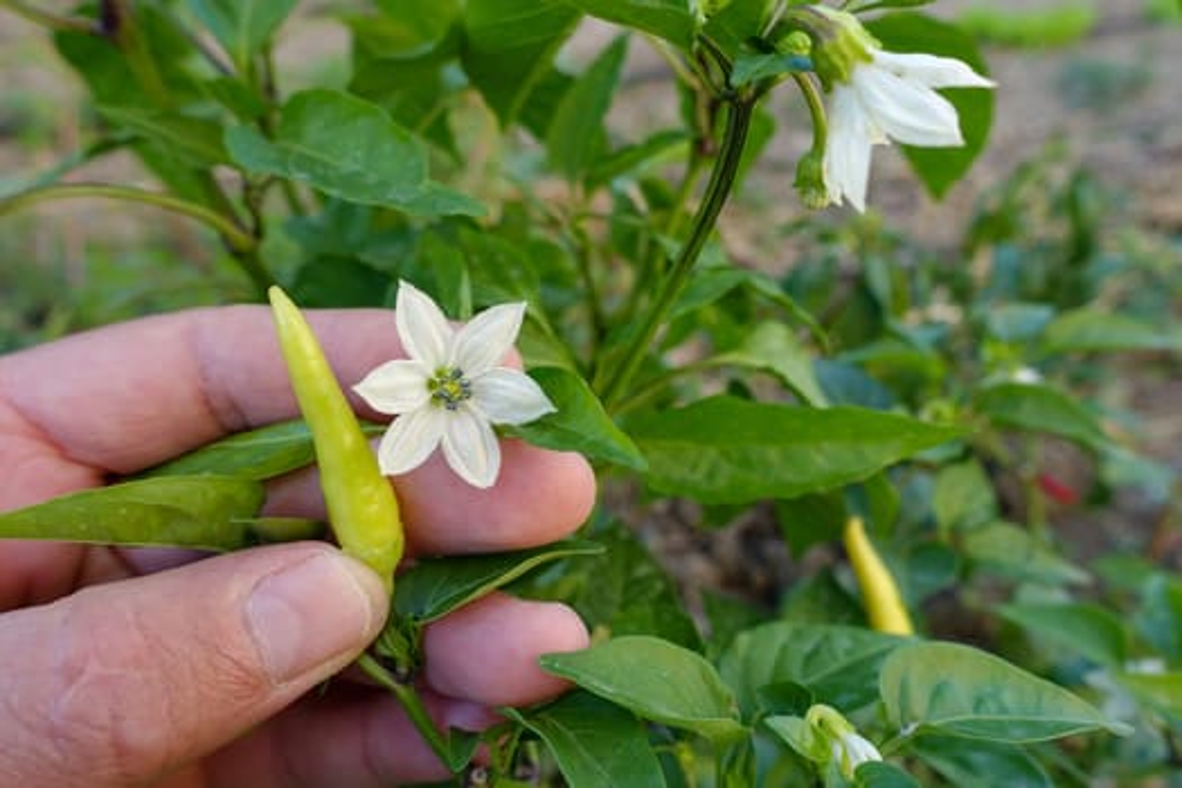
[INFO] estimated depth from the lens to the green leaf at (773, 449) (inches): 9.6
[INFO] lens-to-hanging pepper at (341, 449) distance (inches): 8.7
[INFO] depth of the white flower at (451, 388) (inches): 8.9
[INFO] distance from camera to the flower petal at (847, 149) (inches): 8.1
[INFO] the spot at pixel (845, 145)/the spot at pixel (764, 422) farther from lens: spot at pixel (764, 422)
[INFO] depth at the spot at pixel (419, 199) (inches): 8.9
